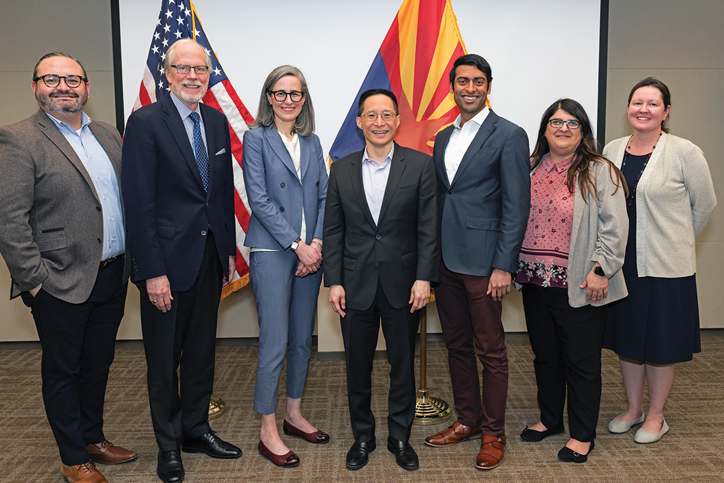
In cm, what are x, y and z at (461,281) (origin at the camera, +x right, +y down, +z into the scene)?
(46, 18, 250)

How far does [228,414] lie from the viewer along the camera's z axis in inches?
123

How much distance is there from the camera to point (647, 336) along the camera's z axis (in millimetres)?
2650

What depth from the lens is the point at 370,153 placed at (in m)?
2.43

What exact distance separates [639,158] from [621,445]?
1430mm

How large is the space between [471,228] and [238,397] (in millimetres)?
1931

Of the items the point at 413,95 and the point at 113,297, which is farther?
the point at 413,95

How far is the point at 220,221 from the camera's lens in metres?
2.48

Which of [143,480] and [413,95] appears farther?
[413,95]

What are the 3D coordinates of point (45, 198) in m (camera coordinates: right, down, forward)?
(-1.32, -0.18, 2.22)

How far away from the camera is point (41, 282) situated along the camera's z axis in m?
2.18

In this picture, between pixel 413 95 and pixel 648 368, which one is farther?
pixel 413 95

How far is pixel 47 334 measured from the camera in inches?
89.2

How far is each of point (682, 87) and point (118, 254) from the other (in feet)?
14.3

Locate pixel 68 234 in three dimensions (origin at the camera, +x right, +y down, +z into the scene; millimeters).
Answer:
(-1235, -30, 2247)

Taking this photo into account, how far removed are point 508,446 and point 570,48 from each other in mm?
3031

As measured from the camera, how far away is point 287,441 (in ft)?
9.09

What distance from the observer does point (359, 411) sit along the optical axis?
249 cm

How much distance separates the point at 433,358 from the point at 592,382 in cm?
173

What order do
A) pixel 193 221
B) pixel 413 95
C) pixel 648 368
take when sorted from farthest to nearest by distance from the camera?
pixel 413 95 > pixel 648 368 > pixel 193 221

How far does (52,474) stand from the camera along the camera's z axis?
2480 mm

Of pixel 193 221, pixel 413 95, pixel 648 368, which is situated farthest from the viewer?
pixel 413 95

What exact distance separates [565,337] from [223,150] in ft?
5.93
